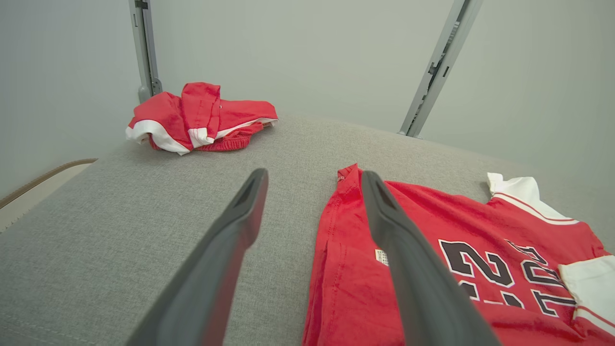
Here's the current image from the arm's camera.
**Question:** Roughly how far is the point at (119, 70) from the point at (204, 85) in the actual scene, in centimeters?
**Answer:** Straight line: 48.7 cm.

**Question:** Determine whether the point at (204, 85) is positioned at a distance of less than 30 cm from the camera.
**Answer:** No

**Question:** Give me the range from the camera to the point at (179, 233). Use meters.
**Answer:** About 0.231 m from the camera.

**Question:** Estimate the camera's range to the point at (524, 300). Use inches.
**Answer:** 9.2 in or so.

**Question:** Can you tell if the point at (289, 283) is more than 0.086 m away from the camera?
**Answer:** Yes

